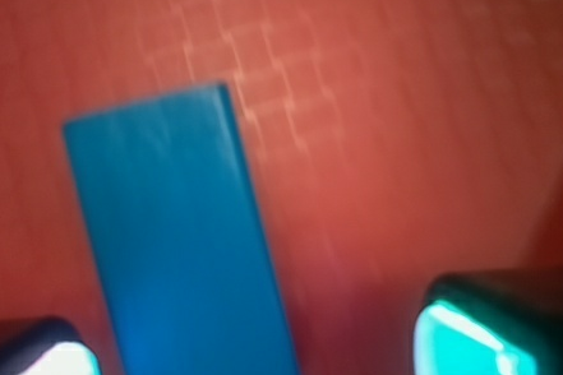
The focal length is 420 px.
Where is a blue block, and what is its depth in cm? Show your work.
Location: (157, 165)
Endpoints: (105, 295), (267, 253)
Apparent span = √((267 - 105)² + (295 - 253)²) = 167 px
Real span ≈ 2.7 cm
Depth = focal length · real span / apparent span = 420 · 2.7 / 167 = 6.8 cm
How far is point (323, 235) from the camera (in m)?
0.08
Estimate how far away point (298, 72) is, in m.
0.08
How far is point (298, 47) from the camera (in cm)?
8.4
